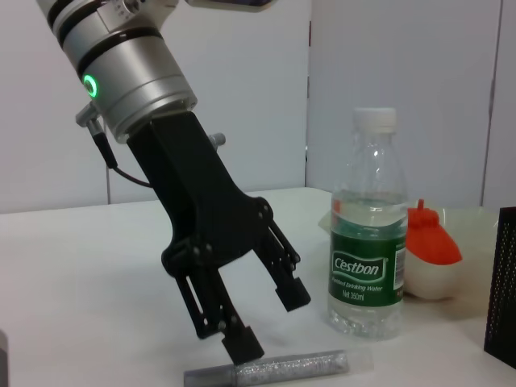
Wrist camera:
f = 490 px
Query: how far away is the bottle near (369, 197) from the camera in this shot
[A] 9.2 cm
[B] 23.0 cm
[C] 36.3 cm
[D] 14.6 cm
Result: [C]
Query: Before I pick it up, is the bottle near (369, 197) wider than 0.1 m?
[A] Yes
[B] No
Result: [B]
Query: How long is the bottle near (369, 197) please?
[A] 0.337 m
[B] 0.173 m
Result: [B]
